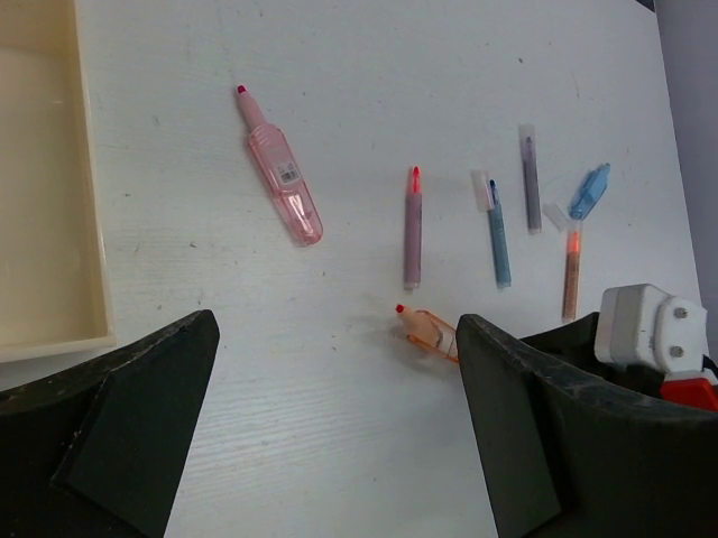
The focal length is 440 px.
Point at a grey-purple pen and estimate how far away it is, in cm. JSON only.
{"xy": [412, 218], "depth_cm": 37.0}
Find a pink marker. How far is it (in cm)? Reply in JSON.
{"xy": [267, 142], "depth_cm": 30.2}
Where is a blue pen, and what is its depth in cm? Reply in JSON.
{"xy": [499, 249], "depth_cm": 42.6}
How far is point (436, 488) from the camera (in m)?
0.359
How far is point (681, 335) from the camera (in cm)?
21.6
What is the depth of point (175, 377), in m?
0.118
